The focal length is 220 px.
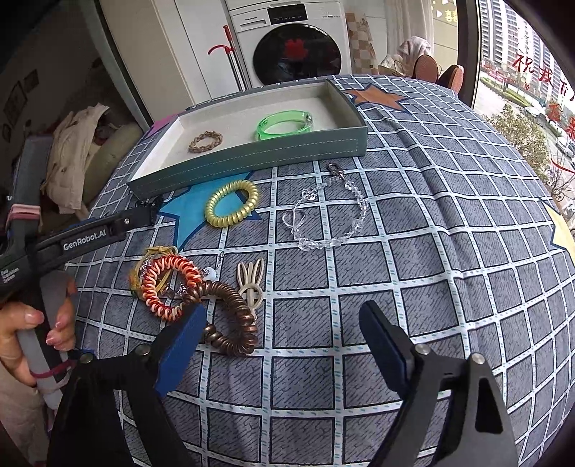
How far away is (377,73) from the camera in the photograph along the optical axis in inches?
37.77

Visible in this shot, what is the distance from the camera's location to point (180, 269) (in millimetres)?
161

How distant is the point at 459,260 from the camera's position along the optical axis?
0.128 m

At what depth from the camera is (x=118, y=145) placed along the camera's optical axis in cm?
76.1

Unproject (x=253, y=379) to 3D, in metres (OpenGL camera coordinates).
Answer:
(-0.017, -0.082, -0.117)

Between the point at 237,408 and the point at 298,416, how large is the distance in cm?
3.7

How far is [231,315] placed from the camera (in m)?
0.144

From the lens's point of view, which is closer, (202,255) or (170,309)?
(170,309)

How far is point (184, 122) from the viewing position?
1.151 ft

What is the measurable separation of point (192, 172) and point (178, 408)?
22.5 cm

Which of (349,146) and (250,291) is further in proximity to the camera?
(349,146)

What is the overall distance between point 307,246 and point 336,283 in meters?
0.035

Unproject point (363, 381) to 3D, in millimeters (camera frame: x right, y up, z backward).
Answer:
(48, -79, -105)

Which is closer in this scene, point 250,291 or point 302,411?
point 302,411

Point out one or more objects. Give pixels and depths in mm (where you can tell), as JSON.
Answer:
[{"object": "brown coil tie", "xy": [234, 320]}, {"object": "orange-and-white coil tie", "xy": [169, 287]}, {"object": "cream clip", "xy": [250, 282], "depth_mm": 154}]

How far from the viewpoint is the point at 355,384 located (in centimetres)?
10.5

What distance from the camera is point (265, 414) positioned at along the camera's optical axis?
103 millimetres

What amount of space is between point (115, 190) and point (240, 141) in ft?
0.820
